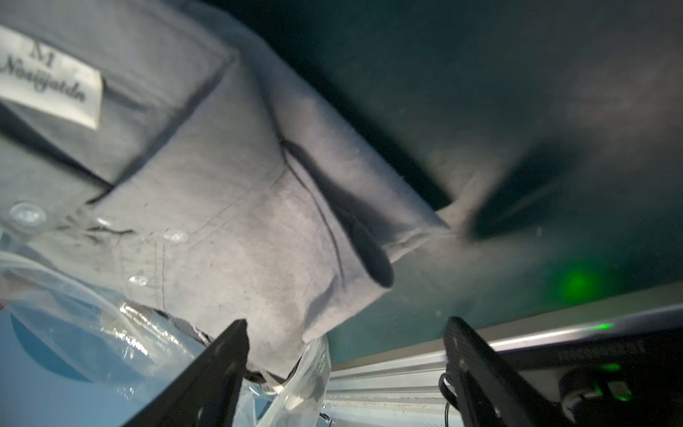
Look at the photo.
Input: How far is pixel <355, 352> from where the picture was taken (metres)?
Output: 0.23
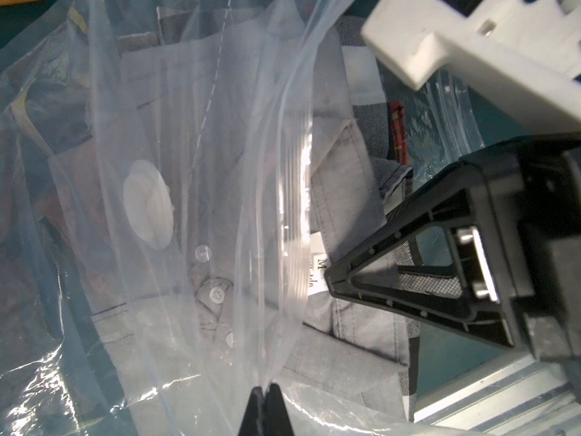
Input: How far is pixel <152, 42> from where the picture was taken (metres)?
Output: 0.17
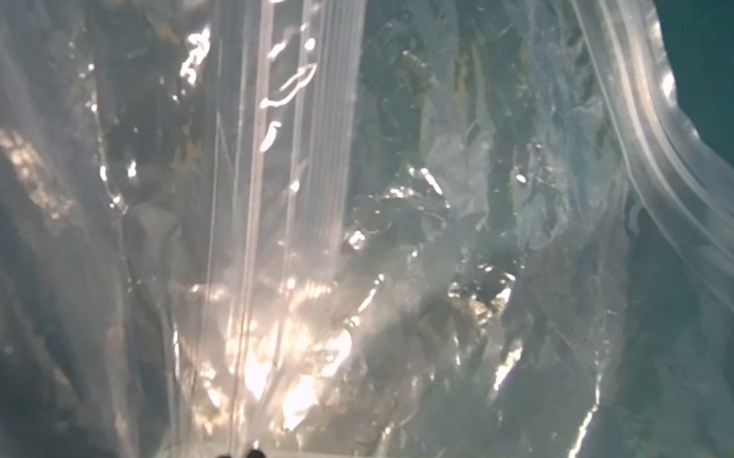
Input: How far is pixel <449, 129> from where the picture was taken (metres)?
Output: 0.13
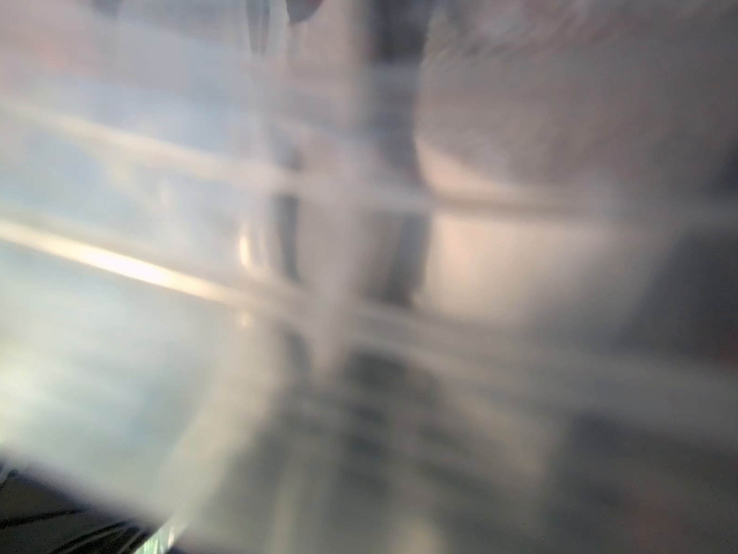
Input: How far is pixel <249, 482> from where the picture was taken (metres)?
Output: 0.07
